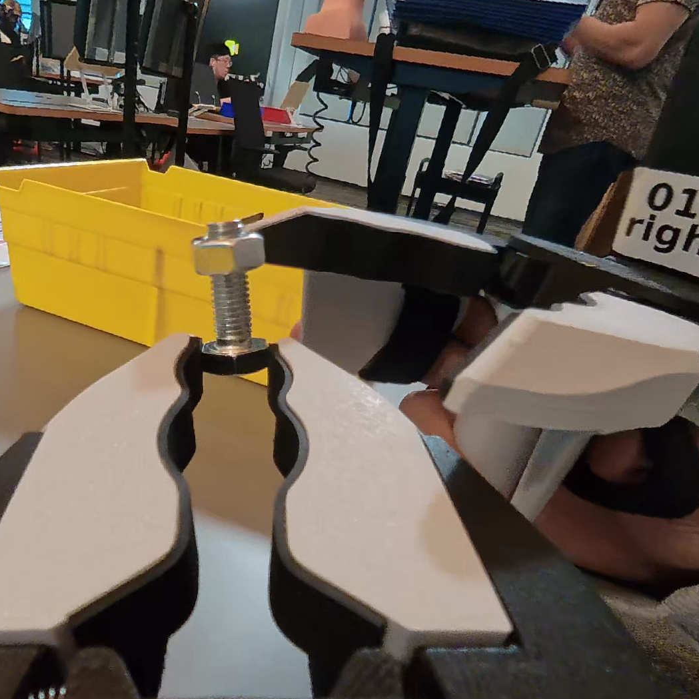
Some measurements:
Is the spot at (166, 323) at less than 77 cm from the camera? Reply YES or NO.
YES.

Is the yellow bin at (102, 250) at less than 14 cm from the camera? Reply YES or NO.
NO.

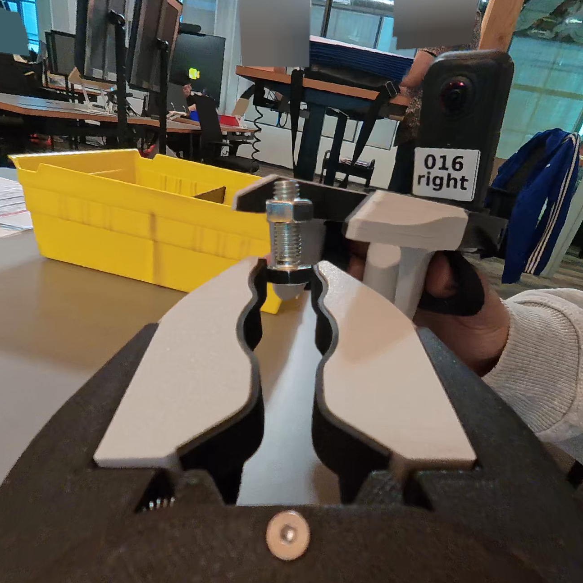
Is the hex nut at (287, 212) at less than 20 cm from the camera? Reply YES or NO.
YES.

Is the yellow bin at (143, 230) at less than 50 cm from the camera? Reply YES or NO.
YES.

